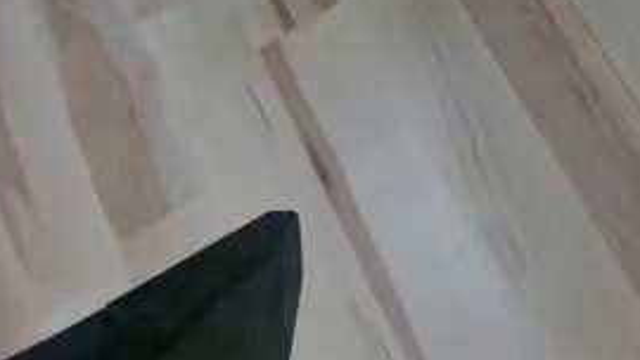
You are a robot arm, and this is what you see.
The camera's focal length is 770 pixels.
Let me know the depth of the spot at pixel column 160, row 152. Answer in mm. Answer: 350 mm
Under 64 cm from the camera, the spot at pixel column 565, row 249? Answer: yep
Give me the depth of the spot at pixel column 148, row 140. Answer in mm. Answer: 353 mm
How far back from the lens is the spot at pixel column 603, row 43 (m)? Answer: 0.296 m
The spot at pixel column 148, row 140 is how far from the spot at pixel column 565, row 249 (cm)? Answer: 18.6 cm
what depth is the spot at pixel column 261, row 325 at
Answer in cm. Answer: 9.3 cm
